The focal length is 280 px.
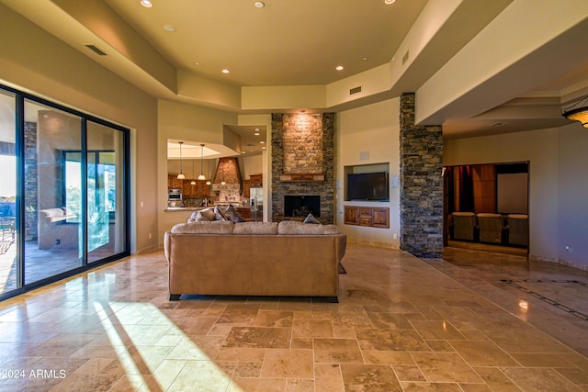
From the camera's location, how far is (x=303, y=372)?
2.01 meters

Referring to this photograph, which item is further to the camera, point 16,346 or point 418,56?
point 418,56

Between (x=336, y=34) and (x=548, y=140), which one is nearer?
(x=336, y=34)

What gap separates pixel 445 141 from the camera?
8.10m

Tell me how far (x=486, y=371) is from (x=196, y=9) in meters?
5.35

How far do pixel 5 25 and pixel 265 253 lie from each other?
3994mm

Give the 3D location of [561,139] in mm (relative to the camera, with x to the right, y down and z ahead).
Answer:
(6171, -1313, 6348)

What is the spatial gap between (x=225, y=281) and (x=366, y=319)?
1651 mm

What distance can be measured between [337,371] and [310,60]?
18.0ft

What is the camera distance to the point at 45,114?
13.0 ft

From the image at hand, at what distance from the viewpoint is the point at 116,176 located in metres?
5.51

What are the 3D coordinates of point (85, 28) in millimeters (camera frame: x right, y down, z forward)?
(-2704, -2185, 3580)

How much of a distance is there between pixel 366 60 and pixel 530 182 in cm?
517

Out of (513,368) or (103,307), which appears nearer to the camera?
(513,368)

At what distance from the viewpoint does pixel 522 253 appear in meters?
7.22

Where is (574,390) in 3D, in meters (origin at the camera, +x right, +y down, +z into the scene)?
(1.85, 1.29, 1.82)

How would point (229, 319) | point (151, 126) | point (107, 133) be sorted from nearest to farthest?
point (229, 319) → point (107, 133) → point (151, 126)

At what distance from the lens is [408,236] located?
20.0 feet

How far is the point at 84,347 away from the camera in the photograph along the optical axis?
2324 millimetres

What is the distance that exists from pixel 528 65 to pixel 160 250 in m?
7.02

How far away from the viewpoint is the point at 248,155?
12938 millimetres

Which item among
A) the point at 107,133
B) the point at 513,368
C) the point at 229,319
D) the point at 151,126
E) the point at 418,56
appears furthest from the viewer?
the point at 151,126

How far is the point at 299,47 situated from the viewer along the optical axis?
203 inches
